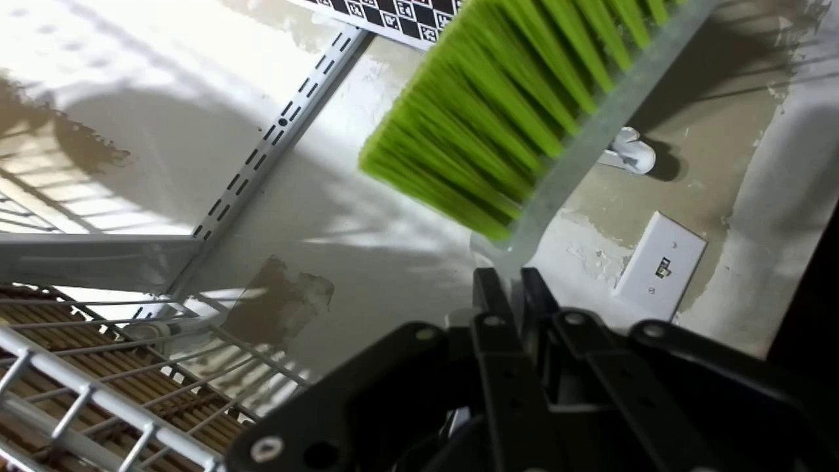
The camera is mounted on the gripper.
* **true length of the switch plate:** 0.114 metres
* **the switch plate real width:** 0.068 metres
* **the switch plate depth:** 0.533 metres
